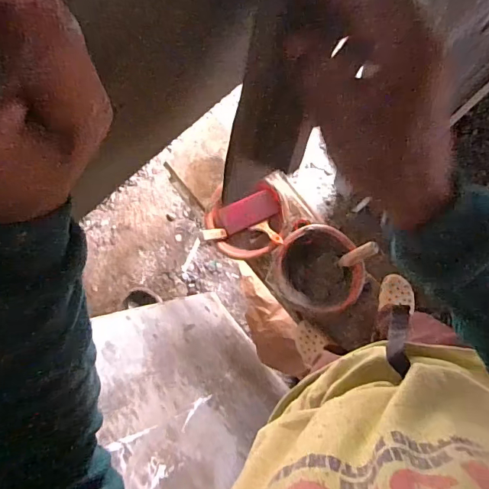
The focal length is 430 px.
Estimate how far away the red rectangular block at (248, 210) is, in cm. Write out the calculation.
Edges: (216, 227), (278, 199)
True span ≈ 19.4 cm
Span in pixels = √((278 - 216)² + (227 - 199)²) = 68 px
Depth = focal length × true span / span in pixels = 430 × 19.4 / 68 = 122.7 cm
